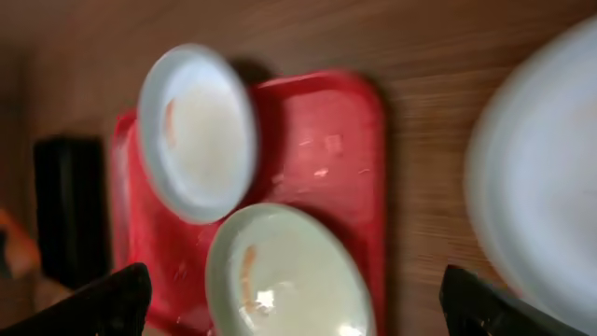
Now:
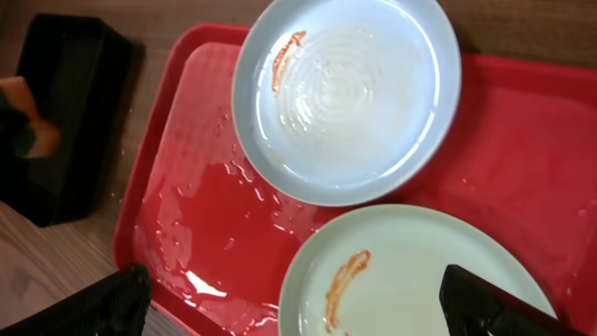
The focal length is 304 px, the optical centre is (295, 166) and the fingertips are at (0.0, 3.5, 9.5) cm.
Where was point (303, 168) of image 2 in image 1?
[203, 198]
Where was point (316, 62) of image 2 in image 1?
[187, 120]
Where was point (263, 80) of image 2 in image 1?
[163, 144]
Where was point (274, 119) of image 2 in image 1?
[180, 167]
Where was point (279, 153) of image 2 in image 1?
[188, 192]
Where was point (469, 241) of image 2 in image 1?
[300, 217]
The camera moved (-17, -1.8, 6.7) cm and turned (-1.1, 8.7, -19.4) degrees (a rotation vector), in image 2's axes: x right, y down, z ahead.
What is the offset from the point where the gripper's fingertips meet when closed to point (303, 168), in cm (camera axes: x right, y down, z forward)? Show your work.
In image 1: (203, 198)
Lens distortion: small
Corrected for the turn = (203, 198) rotated by (1.1, -8.7, 19.4) degrees = (146, 152)
Parallax in x = 146 - 303 = -157 px
Pixels from centre = 146 - 295 = -149 px
Depth = (focal length * move right - pixels from centre * move ahead) / parallax = (304 * (-17) - (-149) * 6.7) / (-157) = (-5168 - (-998.3)) / (-157) = -4169.7 / (-157) = 26.6 cm
Right of the camera = (x - centre x) * depth / focal length = (303 - 295) * 26.6 / 304 = 0.7 cm
Down from the camera = (y - centre y) * depth / focal length = (168 - 166) * 26.6 / 304 = 0.2 cm
Offset = (right, down, depth) - fingertips = (0.7, 0.2, 26.6) - (0.0, 3.5, 9.5) = (0.7, -3.3, 17.1) cm
Between the fingers? no
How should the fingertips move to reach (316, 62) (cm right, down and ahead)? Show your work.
In image 1: (187, 120)
Lens distortion: small
Corrected for the turn = (187, 120) rotated by (1.1, -8.7, 19.4) degrees = (157, 67)
Parallax in x = 157 - 316 = -159 px
Pixels from centre = 157 - 295 = -138 px
Depth = (focal length * move right - pixels from centre * move ahead) / parallax = (304 * (-17) - (-138) * 6.7) / (-159) = (-5168 - (-924.6)) / (-159) = -4243.4 / (-159) = 26.7 cm
Right of the camera = (x - centre x) * depth / focal length = (316 - 295) * 26.7 / 304 = 1.8 cm
Down from the camera = (y - centre y) * depth / focal length = (62 - 166) * 26.7 / 304 = -9.1 cm
Offset = (right, down, depth) - fingertips = (1.8, -9.1, 26.7) - (0.0, 3.5, 9.5) = (1.8, -12.6, 17.2) cm
Between the fingers? no
